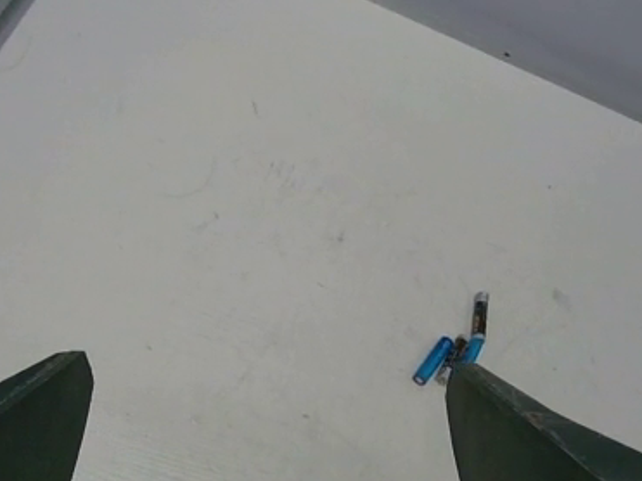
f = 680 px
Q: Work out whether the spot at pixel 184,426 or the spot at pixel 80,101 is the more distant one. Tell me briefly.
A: The spot at pixel 80,101.
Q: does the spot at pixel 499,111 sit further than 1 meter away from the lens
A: no
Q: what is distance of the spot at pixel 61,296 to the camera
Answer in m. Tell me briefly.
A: Roughly 0.425 meters.
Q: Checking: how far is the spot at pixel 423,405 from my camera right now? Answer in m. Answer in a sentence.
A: The camera is 0.471 meters from the spot at pixel 423,405.
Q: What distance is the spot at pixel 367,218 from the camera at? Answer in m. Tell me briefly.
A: Around 0.541 meters.
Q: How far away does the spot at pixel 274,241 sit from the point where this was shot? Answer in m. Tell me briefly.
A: Approximately 0.501 meters.
